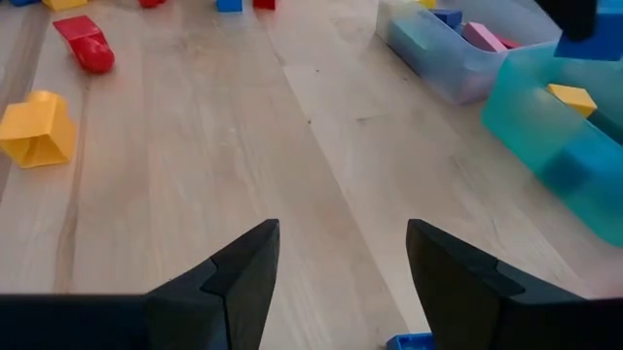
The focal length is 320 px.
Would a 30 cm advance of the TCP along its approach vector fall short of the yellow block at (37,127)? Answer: no
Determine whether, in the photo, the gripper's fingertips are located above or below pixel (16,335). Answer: above
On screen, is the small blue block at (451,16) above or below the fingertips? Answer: above
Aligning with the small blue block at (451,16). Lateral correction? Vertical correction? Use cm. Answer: right by 15.2 cm; up by 10.3 cm
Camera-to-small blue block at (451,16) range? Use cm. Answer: approximately 37.2 cm
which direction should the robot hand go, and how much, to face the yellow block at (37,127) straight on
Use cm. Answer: left by 20.4 cm; up by 1.1 cm
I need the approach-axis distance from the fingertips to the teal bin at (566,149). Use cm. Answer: approximately 15.1 cm
